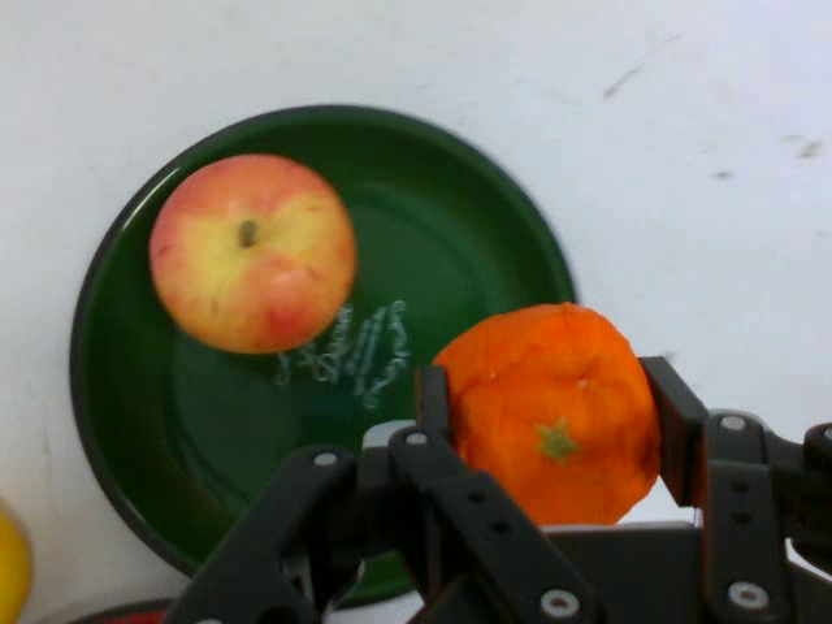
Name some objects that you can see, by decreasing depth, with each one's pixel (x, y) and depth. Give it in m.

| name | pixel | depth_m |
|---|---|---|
| green plate | [178, 434] | 0.353 |
| yellow fruit | [14, 550] | 0.317 |
| red yellow apple | [250, 254] | 0.304 |

